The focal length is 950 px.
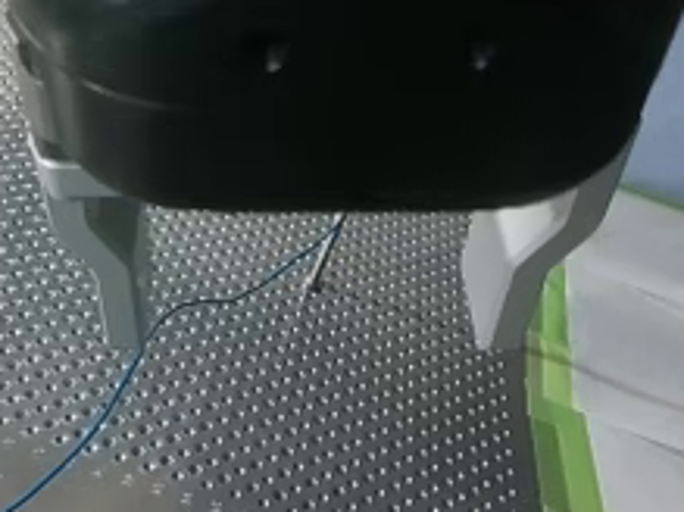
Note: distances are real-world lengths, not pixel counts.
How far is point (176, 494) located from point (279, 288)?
0.244 m

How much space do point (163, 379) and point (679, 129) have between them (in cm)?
92.7

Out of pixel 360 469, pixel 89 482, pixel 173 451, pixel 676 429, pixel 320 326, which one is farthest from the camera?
pixel 676 429

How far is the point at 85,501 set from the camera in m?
0.569

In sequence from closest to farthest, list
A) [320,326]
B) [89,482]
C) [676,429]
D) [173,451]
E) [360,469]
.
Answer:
[89,482]
[173,451]
[360,469]
[320,326]
[676,429]

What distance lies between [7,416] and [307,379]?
23.1 cm

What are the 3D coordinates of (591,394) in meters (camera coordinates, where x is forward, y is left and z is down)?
(0.842, -0.213, 0.120)

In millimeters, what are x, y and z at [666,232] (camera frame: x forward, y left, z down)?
(1138, -368, -26)

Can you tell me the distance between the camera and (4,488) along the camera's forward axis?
0.555 metres

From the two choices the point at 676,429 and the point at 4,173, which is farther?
the point at 676,429

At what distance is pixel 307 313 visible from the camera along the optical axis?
78.8 cm

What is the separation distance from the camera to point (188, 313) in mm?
737

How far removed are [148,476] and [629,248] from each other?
661mm

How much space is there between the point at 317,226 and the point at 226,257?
115 mm

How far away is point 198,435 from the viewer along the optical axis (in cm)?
64.4

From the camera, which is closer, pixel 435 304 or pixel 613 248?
pixel 435 304

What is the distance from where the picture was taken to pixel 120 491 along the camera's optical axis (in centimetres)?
58.4

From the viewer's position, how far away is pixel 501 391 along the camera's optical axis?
31.41 inches

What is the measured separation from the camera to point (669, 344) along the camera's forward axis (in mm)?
970

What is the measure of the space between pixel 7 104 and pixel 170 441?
0.410m

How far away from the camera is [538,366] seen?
0.842 metres

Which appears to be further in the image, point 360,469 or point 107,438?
point 360,469

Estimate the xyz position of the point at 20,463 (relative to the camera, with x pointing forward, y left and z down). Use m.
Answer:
(0.572, 0.200, 0.130)
